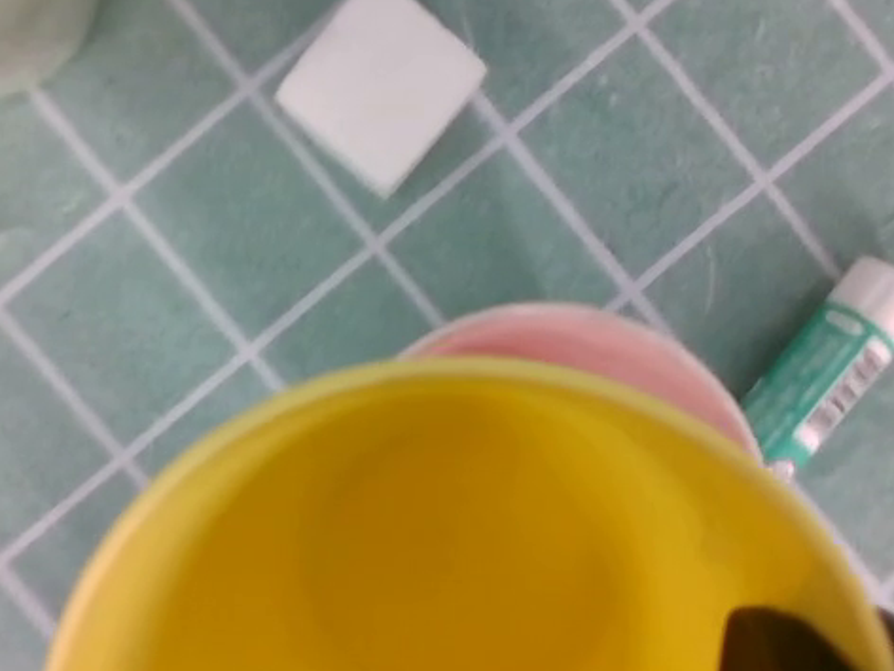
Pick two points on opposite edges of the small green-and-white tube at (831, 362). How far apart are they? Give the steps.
True size ≈ 2.1 cm
Edge pixels: (797, 334), (864, 390)
Apparent size = sqrt((864 - 797)^2 + (390 - 334)^2) = 87 px
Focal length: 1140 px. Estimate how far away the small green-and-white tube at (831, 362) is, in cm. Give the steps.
Distance = focal length * true size / apparent size = 1140 * 2.1 / 87 = 27.5 cm
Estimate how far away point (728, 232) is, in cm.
29.4
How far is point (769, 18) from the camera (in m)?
0.293
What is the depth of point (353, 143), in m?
0.261
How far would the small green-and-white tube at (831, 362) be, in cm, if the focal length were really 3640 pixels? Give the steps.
Distance = focal length * true size / apparent size = 3640 * 2.1 / 87 = 87.9 cm
